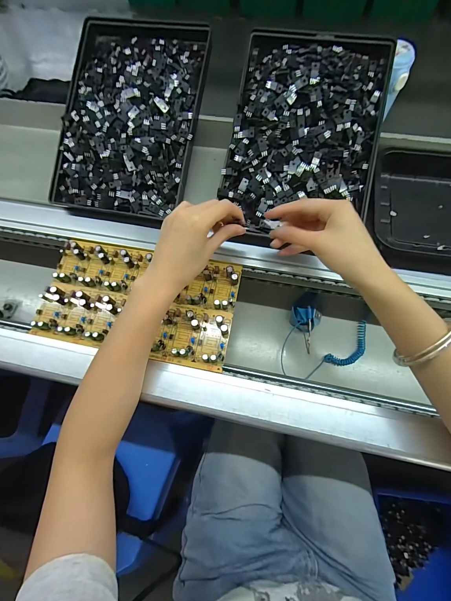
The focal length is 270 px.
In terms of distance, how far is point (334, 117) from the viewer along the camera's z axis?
13.63 inches

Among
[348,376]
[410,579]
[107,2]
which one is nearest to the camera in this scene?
[348,376]

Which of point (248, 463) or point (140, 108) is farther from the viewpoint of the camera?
point (248, 463)

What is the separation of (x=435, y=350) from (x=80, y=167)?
0.484 metres

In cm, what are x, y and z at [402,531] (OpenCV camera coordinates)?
(55.0, 71.7, 83.0)

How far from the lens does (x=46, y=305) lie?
1.216 feet

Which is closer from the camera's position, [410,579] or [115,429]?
[115,429]

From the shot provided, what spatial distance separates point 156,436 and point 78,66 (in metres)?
0.643

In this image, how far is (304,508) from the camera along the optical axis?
0.440 meters

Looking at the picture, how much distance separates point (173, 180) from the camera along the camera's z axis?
379 millimetres

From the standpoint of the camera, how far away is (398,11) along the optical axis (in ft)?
5.610

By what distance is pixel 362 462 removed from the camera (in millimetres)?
459

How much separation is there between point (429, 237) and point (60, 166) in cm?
53.7

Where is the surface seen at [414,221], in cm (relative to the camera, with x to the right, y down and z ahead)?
(26.3, -11.0, 37.3)

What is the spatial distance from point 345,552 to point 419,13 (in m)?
2.777

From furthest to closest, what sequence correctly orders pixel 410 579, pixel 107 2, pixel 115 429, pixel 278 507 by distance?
pixel 107 2
pixel 410 579
pixel 278 507
pixel 115 429

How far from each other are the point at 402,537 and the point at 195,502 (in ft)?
2.634

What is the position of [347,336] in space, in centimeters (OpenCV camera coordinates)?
(20.2, 6.0, 44.2)

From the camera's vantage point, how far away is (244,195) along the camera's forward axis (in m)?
0.353

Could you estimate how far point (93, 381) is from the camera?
0.283m

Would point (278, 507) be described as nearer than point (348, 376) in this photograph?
No

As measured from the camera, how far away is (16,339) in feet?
1.126

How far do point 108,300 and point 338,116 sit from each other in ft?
1.263
